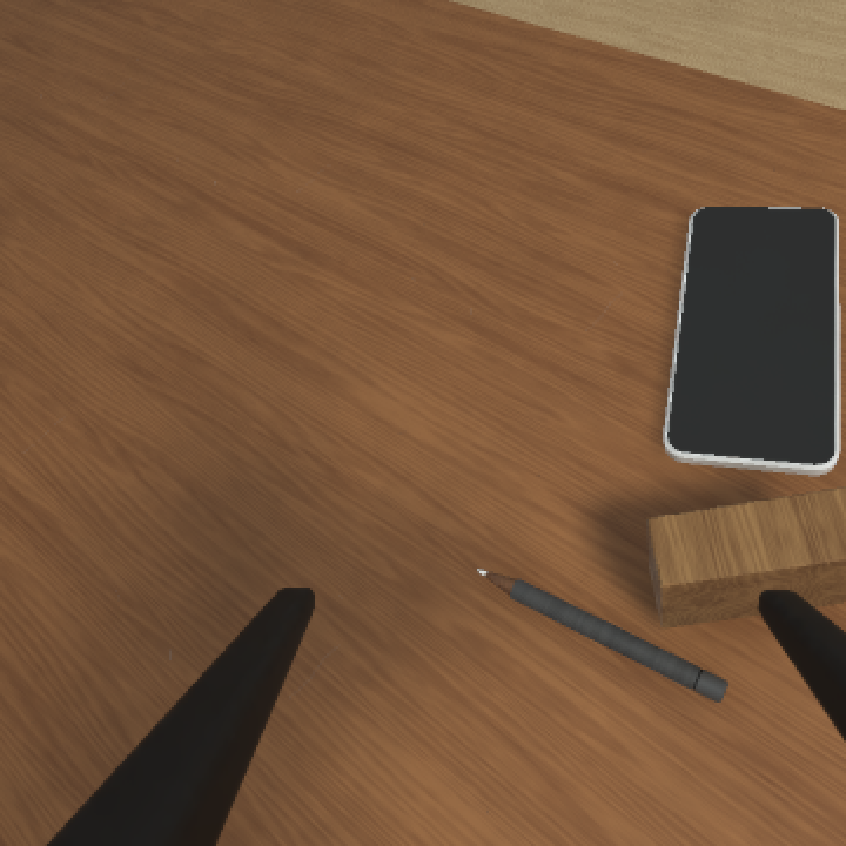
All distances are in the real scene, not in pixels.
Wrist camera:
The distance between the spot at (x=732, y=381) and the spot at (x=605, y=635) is 14 centimetres.
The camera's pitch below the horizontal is 55 degrees.
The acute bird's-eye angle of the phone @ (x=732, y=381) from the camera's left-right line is 75 degrees.
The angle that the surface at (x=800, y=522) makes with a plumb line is 90 degrees.
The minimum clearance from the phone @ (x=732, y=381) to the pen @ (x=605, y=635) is 8 centimetres.
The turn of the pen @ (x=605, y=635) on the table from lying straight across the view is 33 degrees.
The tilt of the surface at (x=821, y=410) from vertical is 90 degrees.
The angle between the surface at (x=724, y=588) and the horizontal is 89 degrees.
